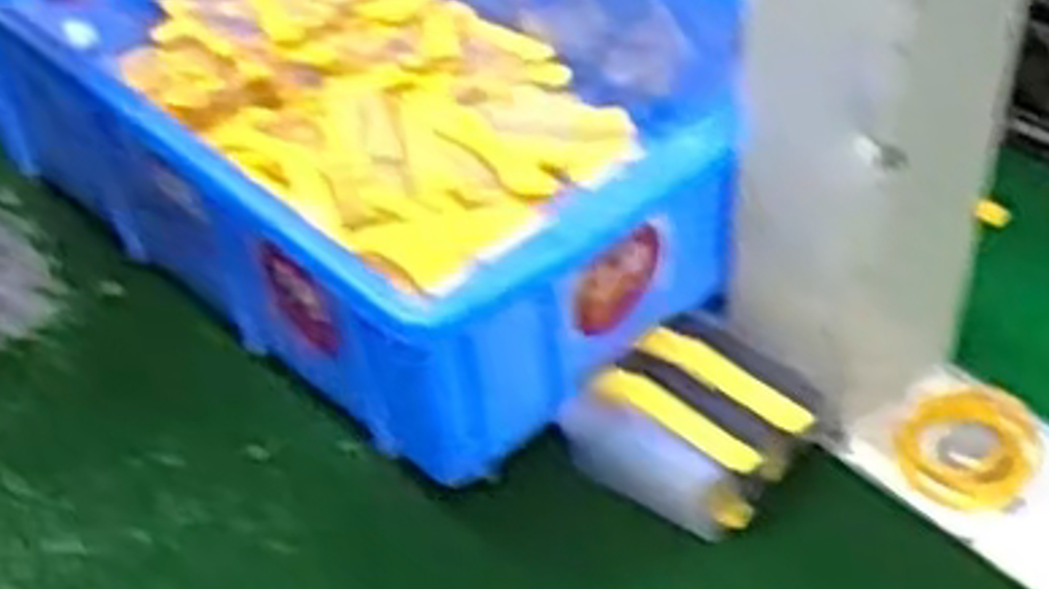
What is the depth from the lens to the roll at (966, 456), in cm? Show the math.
Edge pixels: (891, 447), (1042, 448)
Physical size across the line of sight ≈ 3.5 cm
Size in the image = √((1042 - 891)² + (448 - 447)²) = 151 px
Focal length ≈ 1800 px
Depth = focal length × physical size / size in the image = 1800 × 3.5 / 151 = 41.7 cm
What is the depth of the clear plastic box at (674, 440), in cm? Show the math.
Edge pixels: (590, 379), (757, 511)
Physical size across the line of sight ≈ 4.9 cm
Size in the image = √((757 - 590)² + (511 - 379)²) = 213 px
Depth = focal length × physical size / size in the image = 1800 × 4.9 / 213 = 41.4 cm
